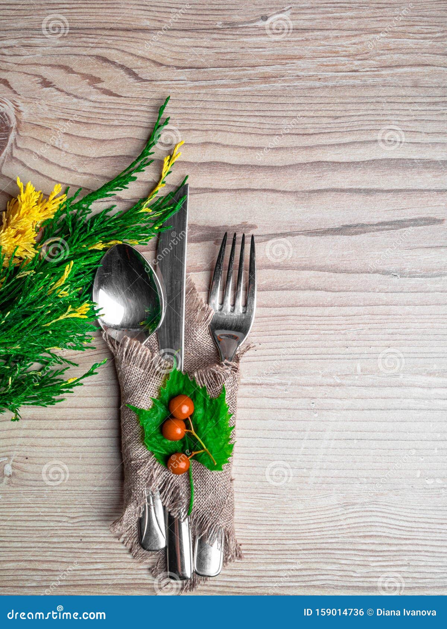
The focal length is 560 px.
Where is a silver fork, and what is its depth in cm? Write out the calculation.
Pixel: (227, 346)
Edges: (206, 575), (234, 235)
Apparent size = sqrt((234 - 206)^2 + (575 - 235)^2) = 341 px
Actual size ≈ 19.5 cm
Distance from the camera = focal length * actual size / apparent size = 560 * 19.5 / 341 = 32.0 cm
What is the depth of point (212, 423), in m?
0.309
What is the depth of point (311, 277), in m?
0.334
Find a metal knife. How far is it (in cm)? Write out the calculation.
Pixel: (176, 347)
Edges: (178, 190), (178, 577)
Apparent size = 577 - 190 = 387 px
Actual size ≈ 22.0 cm
Distance from the camera = focal length * actual size / apparent size = 560 * 22.0 / 387 = 31.8 cm
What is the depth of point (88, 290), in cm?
32.4
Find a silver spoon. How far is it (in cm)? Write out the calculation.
Pixel: (133, 320)
Edges: (123, 245), (156, 549)
Apparent size = sqrt((156 - 123)^2 + (549 - 245)^2) = 306 px
Actual size ≈ 17.3 cm
Distance from the camera = focal length * actual size / apparent size = 560 * 17.3 / 306 = 31.7 cm
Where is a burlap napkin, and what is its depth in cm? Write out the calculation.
Pixel: (143, 463)
Edges: (178, 587), (186, 282)
Apparent size = sqrt((186 - 178)^2 + (587 - 282)^2) = 305 px
Actual size ≈ 17.0 cm
Distance from the camera = focal length * actual size / apparent size = 560 * 17.0 / 305 = 31.2 cm
